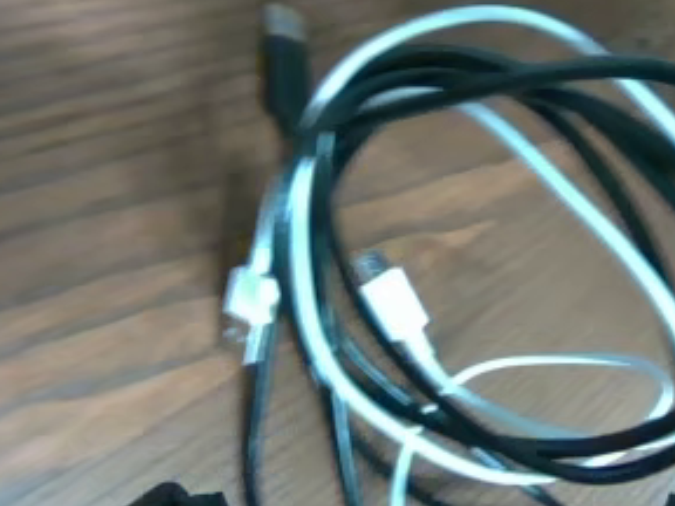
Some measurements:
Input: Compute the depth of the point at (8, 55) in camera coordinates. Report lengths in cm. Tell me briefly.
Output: Looks like 22.0 cm.
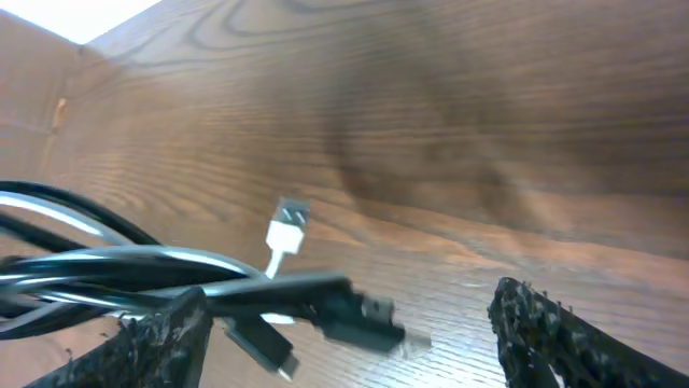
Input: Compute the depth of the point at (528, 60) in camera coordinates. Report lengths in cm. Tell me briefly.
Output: Looks like 21.8 cm.
